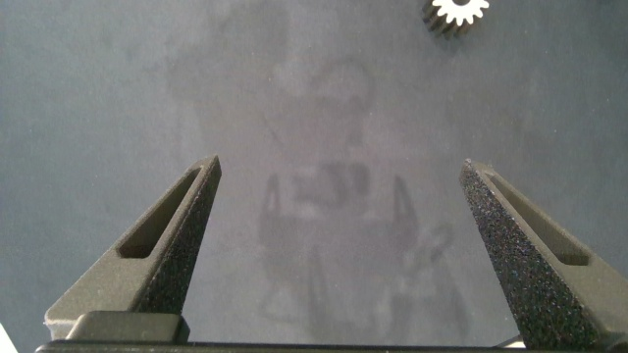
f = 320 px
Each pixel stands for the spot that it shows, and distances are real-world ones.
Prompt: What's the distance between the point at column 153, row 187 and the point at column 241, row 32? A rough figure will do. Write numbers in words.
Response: fifteen centimetres

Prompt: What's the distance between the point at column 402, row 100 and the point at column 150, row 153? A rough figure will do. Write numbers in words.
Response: twenty-two centimetres

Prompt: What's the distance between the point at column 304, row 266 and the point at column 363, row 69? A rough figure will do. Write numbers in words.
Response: seventeen centimetres

